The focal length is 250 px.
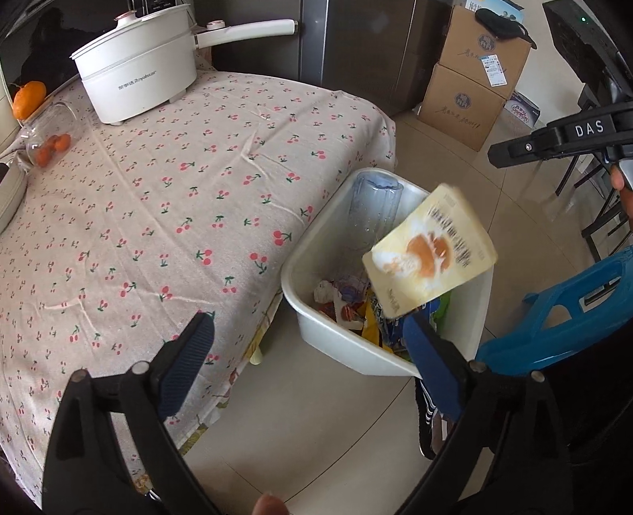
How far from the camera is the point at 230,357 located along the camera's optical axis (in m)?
0.182

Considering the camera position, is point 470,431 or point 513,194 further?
point 513,194

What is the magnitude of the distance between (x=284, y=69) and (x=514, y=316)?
0.891 m

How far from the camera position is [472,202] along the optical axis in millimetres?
693

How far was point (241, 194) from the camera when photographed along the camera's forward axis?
0.215m

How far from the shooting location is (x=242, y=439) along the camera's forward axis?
1.152 feet

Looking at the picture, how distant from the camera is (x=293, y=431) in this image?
1.214 feet

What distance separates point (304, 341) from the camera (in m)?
0.454

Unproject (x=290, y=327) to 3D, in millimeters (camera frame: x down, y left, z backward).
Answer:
(136, 49, -465)

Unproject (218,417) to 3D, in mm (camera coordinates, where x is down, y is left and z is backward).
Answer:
(177, 106, -215)

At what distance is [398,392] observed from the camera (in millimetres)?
419

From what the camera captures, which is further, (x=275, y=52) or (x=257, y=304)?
(x=275, y=52)

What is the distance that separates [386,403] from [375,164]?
43.3cm

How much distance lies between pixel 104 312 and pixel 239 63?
2.380 ft

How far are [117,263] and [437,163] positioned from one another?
0.928m

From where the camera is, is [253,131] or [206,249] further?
[253,131]

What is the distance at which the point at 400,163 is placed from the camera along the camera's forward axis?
736 millimetres

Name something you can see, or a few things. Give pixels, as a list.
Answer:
- white bin (338, 341)
